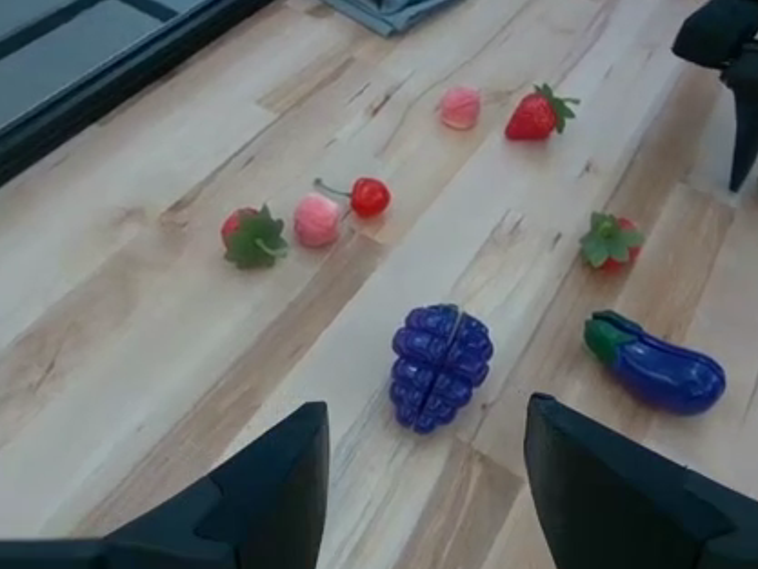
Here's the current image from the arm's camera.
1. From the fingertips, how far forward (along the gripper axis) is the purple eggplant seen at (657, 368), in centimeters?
Roughly 18.1 cm
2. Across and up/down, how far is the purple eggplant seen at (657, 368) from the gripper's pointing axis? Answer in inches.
5.4 in to the right; 2.8 in down
